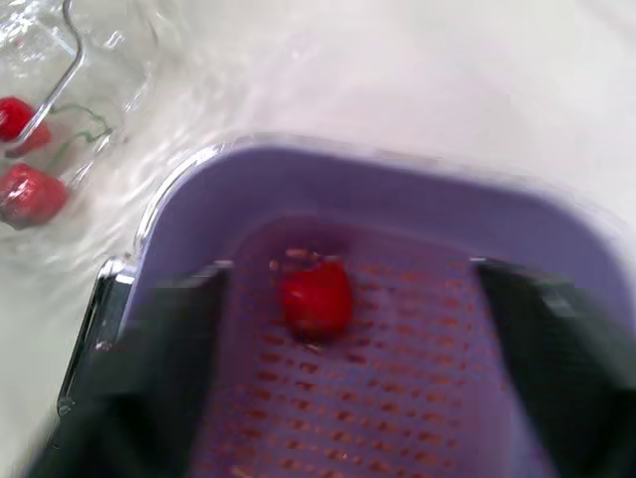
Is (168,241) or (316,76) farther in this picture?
(316,76)

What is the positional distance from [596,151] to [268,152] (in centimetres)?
16.2

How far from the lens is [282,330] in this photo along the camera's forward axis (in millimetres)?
170

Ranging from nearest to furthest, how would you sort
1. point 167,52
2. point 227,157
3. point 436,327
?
point 227,157
point 436,327
point 167,52

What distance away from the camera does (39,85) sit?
216mm

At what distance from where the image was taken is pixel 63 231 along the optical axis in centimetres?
19.7

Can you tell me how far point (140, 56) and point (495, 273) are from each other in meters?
0.214

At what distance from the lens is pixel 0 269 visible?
0.196 meters

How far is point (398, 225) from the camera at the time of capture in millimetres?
164

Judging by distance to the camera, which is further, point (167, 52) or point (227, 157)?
point (167, 52)

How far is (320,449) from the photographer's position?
0.160 meters

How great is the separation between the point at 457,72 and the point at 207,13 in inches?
5.53

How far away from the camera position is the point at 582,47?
0.198 m

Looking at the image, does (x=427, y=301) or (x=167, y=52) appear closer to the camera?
(x=427, y=301)

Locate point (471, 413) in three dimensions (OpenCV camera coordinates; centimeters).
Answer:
(6.2, 7.0, 15.7)

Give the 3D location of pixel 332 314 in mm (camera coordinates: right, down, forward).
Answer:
(6, 31, 162)

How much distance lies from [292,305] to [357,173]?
2.54 inches

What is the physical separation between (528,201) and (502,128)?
92mm

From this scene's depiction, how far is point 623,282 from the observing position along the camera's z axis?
0.107 meters

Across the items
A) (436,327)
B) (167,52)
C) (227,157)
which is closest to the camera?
(227,157)

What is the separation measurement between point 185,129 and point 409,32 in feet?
0.423

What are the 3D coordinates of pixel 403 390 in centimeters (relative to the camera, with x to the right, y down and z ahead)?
(3.6, 6.3, 16.2)

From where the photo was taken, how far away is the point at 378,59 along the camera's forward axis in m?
0.205
